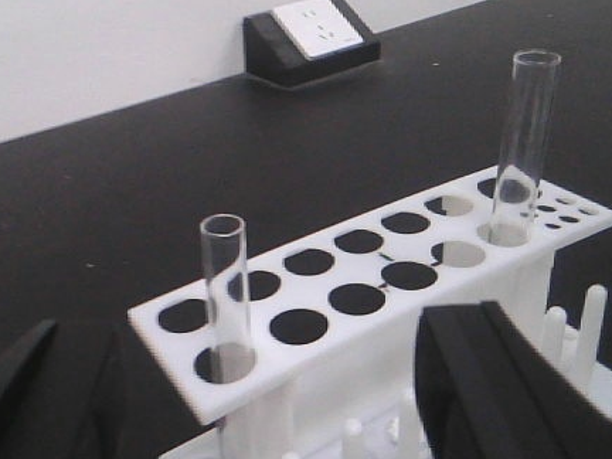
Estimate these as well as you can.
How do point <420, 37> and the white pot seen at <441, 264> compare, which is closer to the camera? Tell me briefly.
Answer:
I can't spot any white pot.
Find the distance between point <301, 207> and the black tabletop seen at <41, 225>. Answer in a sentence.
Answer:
The distance of point <301, 207> from the black tabletop seen at <41, 225> is about 204 mm.
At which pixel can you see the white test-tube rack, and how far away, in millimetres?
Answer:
<325, 363>, 267 mm
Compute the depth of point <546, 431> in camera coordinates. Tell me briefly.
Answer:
The depth at point <546, 431> is 85 mm.
